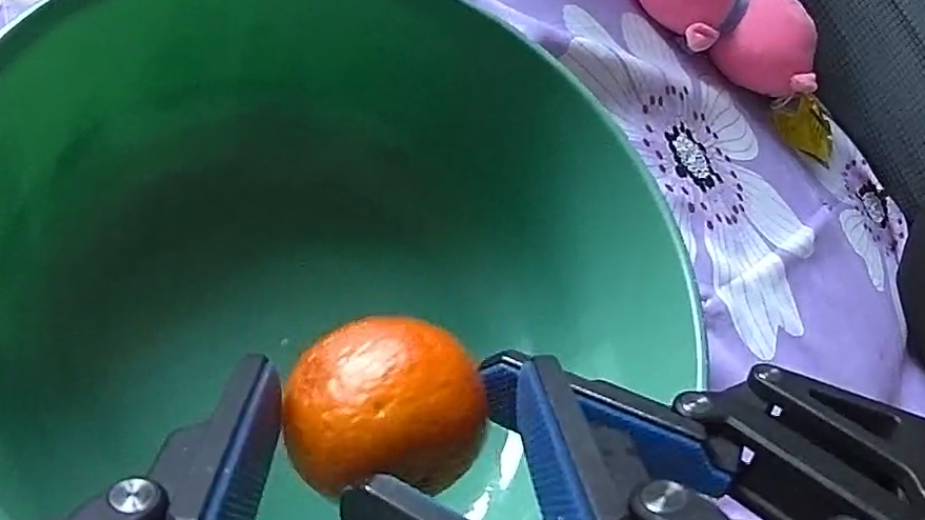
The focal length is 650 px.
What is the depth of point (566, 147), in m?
0.213
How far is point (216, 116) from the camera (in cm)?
21.8
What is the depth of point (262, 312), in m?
0.204
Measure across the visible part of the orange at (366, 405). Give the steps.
True span ≈ 3.6 cm
Endpoints: (283, 409), (485, 401)
Span in the image = √((485 - 283)² + (409 - 401)²) = 202 px
